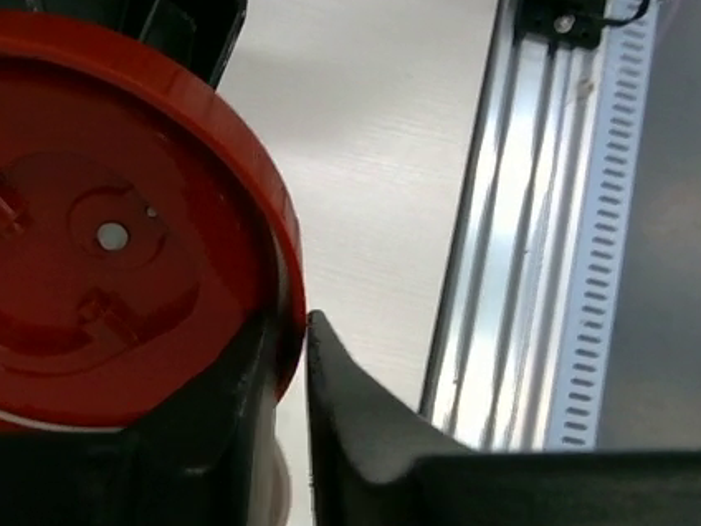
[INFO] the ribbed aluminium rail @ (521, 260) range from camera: 49.0cm
